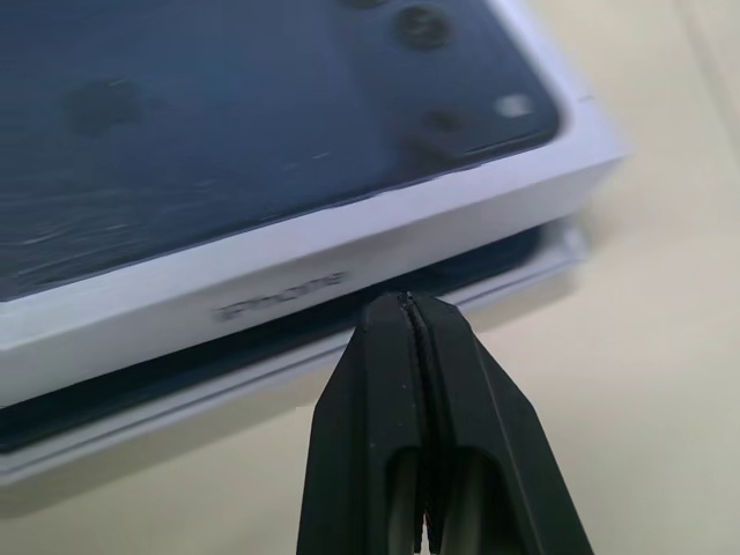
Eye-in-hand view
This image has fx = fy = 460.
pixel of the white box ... (554, 257)
